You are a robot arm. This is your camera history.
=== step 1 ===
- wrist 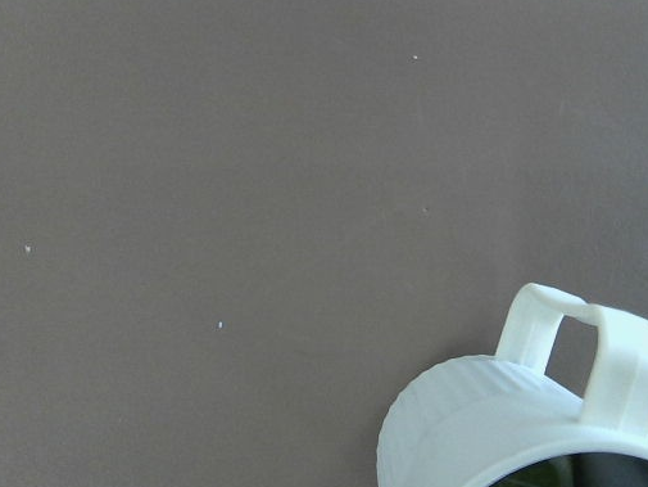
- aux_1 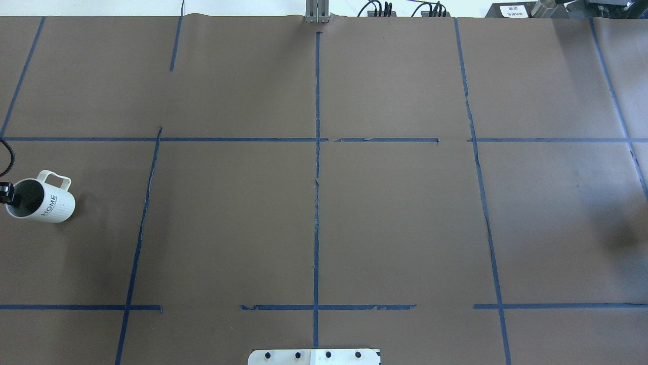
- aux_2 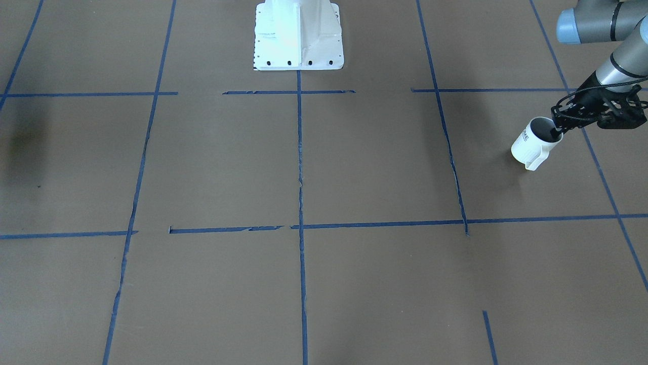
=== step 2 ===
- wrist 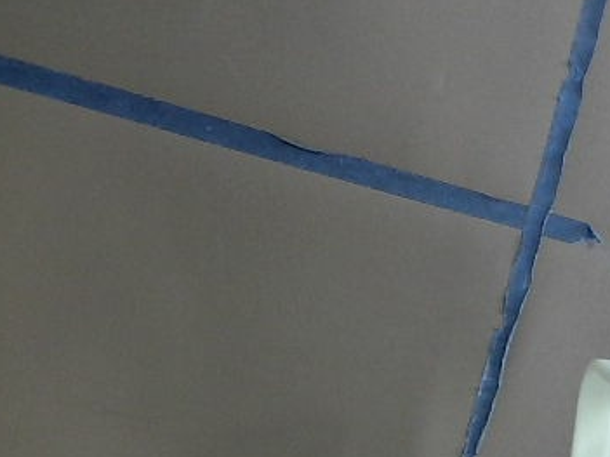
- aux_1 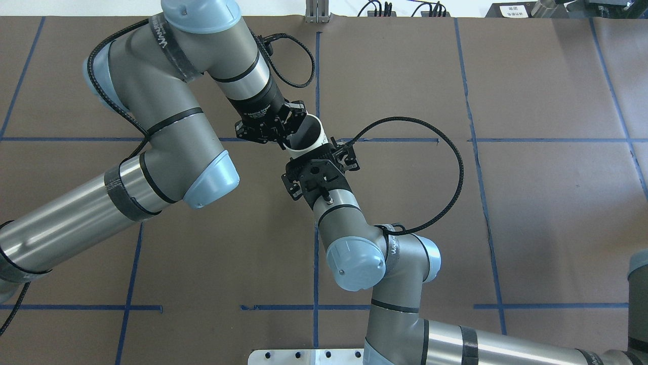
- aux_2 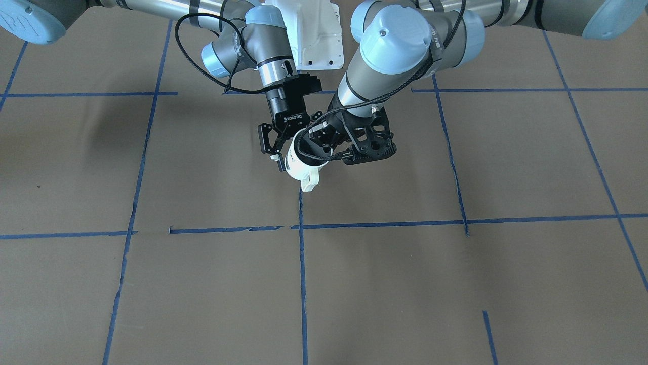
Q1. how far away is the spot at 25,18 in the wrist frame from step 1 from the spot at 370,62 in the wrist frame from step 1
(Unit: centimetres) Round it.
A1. 13cm.

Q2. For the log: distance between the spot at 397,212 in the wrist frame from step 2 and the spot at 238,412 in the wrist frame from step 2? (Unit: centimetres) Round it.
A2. 10cm.

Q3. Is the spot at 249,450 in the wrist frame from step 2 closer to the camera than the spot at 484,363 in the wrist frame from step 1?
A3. No.

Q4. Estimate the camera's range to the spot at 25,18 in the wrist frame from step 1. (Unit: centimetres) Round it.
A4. 24cm.

